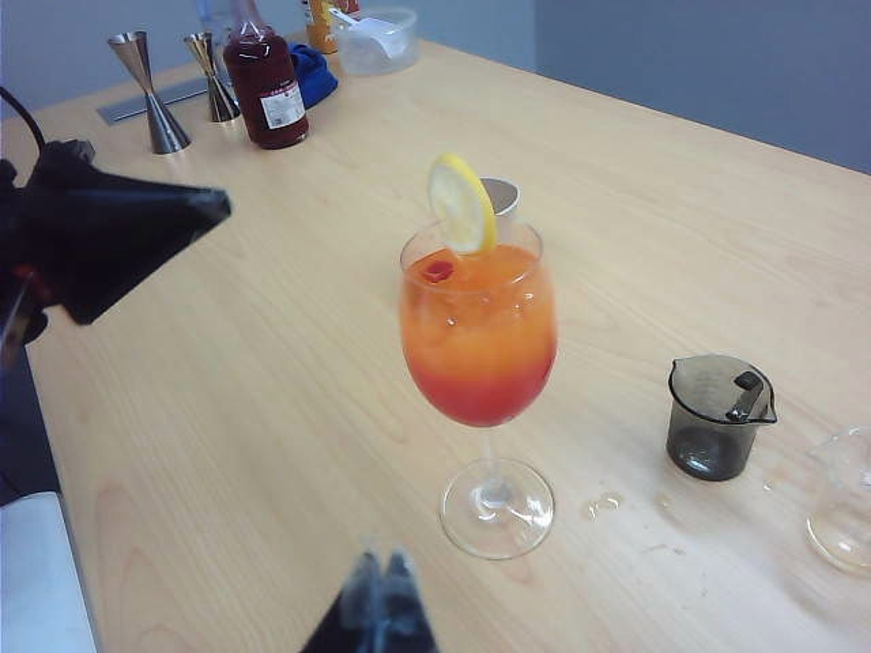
depth to the lemon slice @ (460, 204): 291 millimeters.
